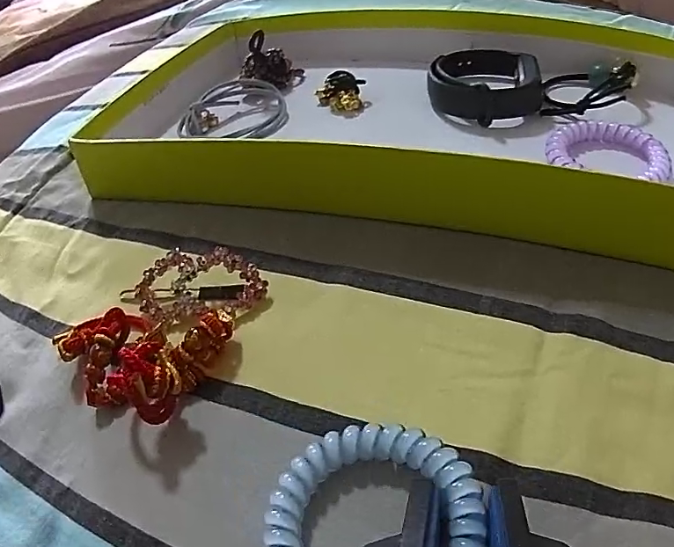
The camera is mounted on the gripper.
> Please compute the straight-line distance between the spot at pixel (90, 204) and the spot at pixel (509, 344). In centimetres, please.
21.1 cm
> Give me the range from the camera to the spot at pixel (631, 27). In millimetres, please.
315 mm
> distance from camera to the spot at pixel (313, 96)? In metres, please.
0.279 m
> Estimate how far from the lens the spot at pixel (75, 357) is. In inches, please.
6.8 in
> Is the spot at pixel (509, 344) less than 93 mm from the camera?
nope
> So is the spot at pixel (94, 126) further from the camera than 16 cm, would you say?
yep
